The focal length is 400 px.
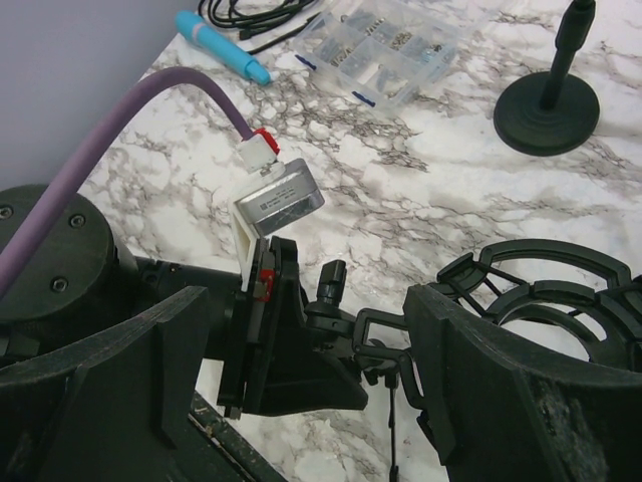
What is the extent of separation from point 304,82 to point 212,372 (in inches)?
16.74

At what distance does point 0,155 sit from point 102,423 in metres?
0.747

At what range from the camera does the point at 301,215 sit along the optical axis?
20.6cm

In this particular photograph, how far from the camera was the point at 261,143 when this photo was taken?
0.207 metres

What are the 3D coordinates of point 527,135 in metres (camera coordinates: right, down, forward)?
(0.233, -0.124, 0.447)

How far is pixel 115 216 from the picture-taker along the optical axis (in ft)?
1.991

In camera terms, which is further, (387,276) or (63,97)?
(63,97)

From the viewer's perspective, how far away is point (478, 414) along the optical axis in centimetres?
8.0

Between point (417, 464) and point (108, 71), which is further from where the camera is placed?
point (108, 71)

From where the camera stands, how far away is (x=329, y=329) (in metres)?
0.260

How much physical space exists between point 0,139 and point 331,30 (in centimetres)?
54.8

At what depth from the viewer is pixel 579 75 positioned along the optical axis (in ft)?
1.535

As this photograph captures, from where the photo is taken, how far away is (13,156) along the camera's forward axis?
0.639m

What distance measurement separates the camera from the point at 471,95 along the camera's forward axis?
500 millimetres

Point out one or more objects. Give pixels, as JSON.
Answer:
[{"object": "black ring mount", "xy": [522, 251]}]

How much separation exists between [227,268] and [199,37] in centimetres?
40.2

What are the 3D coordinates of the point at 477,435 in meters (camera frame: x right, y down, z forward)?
(0.032, 0.039, 0.080)

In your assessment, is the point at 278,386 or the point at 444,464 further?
the point at 278,386
